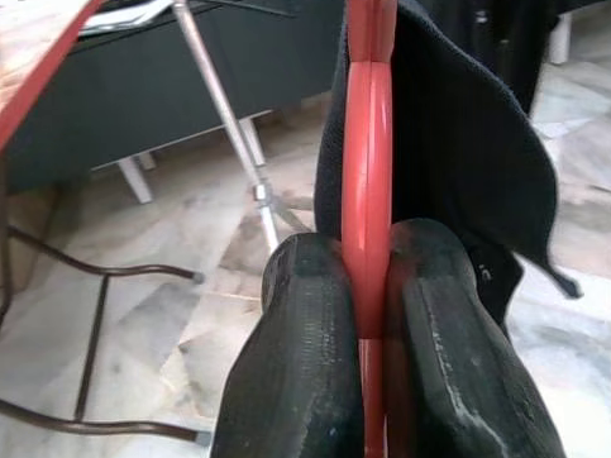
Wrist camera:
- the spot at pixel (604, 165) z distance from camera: 120.8 cm
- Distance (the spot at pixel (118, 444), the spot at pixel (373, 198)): 99.7 cm
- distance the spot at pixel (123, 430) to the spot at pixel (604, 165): 119.4 cm
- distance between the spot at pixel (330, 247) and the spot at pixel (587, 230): 114.0 cm
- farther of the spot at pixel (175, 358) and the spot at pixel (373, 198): The spot at pixel (175, 358)
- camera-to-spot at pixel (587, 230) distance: 105.9 cm
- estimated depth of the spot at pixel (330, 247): 9.0 cm
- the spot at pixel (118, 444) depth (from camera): 93.4 cm
